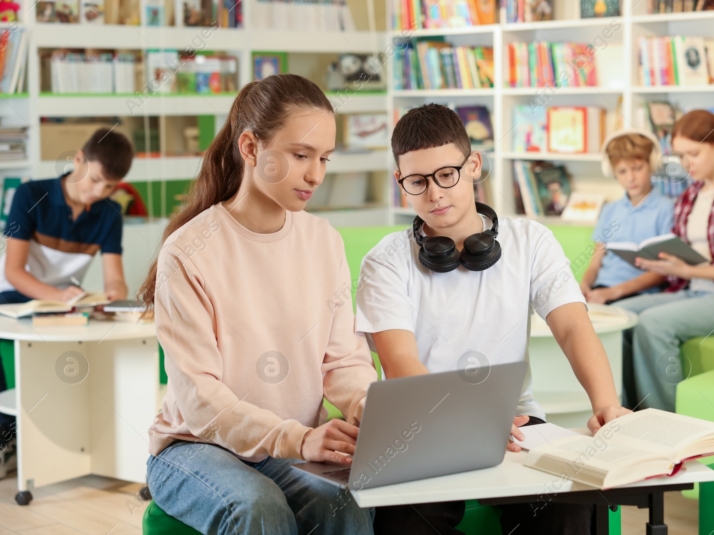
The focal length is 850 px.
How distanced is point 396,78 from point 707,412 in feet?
11.1

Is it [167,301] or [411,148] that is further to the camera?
[411,148]

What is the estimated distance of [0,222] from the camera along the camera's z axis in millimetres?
4631

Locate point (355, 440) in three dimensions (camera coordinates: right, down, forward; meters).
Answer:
(0.00, 0.28, 1.40)

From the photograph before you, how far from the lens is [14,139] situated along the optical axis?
4.61m

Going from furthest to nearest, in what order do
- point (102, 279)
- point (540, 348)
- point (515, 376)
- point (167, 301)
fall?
point (102, 279), point (540, 348), point (167, 301), point (515, 376)

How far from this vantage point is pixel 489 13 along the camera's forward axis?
511 cm

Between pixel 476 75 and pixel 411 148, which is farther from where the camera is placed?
pixel 476 75

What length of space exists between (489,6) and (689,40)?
48.9 inches

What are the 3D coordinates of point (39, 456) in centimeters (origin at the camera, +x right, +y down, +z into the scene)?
(-112, 67, 303)

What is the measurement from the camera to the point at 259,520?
145 cm

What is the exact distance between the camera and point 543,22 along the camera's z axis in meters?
4.87

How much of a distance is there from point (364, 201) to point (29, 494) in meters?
3.12

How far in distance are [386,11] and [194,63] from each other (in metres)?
1.31

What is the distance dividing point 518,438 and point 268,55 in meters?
4.06

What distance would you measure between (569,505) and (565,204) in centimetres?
359

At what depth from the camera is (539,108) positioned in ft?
16.4

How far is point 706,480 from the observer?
1.30 meters

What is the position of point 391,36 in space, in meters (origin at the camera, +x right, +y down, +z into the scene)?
(0.22, -1.48, 5.46)

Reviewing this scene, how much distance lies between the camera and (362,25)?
5.42m

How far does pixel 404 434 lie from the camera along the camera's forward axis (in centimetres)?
126

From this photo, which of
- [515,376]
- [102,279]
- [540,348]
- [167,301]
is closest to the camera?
[515,376]

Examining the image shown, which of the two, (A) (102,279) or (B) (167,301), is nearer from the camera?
(B) (167,301)
